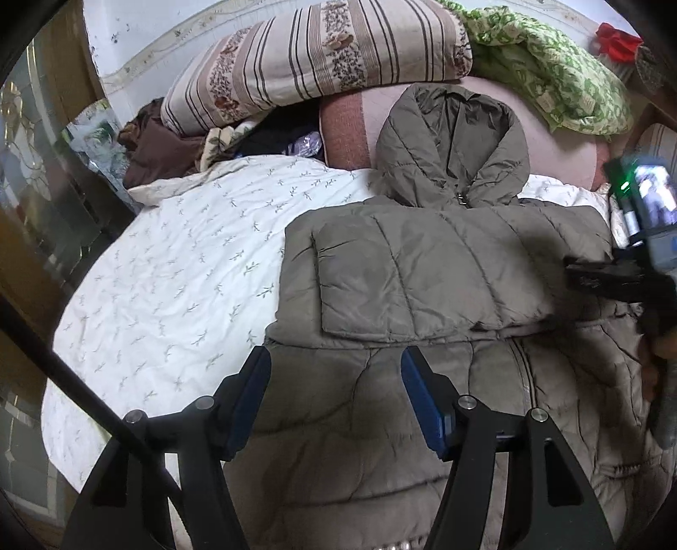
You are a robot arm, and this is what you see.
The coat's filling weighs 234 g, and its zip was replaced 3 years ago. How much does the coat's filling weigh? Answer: The coat's filling weighs 234 g.
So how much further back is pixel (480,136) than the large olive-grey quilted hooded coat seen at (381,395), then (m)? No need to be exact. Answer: 0.19 metres
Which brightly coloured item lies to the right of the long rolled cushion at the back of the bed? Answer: A green and white patterned cloth bundle
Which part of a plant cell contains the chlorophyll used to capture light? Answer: Chlorophyll is contained in the chloroplasts.
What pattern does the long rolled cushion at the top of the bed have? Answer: Stripes and floral motifs
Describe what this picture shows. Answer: A puffy coat with its sleeves folded across it lies on a bed with bundled bedding behind it, while gripper jaws reach in from the bottom of the view and another handheld device is at the right.
